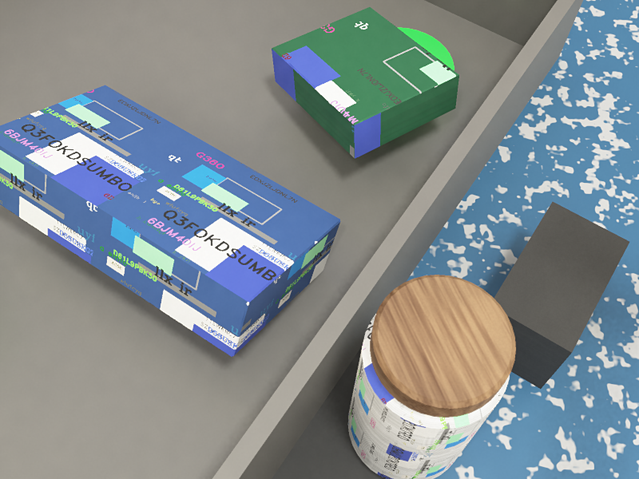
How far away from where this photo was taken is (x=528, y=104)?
510 mm

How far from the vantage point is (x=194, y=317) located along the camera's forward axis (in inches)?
14.48

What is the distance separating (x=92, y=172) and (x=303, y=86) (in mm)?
136

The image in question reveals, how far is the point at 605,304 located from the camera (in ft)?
1.424

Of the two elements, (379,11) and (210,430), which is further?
(379,11)

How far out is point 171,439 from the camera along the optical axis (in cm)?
38.4

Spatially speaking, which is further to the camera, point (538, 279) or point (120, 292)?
point (120, 292)

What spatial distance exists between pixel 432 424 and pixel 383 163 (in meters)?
0.224

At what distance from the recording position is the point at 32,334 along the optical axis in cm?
41.2

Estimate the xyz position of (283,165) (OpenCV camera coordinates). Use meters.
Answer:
(-0.023, -0.047, 0.474)

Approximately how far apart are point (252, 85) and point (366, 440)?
264 mm

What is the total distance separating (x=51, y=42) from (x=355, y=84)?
0.232 meters

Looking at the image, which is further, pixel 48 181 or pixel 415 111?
pixel 415 111

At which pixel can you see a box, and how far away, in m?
[164, 213], 0.377 m

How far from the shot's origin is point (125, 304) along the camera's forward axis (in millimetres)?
422

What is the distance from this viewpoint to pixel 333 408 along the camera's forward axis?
15.64 inches

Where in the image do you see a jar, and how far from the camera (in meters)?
[428,376], 0.279 meters

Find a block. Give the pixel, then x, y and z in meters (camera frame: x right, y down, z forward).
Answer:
(557, 289), at (0.121, 0.025, 0.378)

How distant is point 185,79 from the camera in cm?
50.9

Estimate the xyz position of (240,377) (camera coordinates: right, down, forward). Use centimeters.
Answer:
(-4.3, 7.5, 40.2)
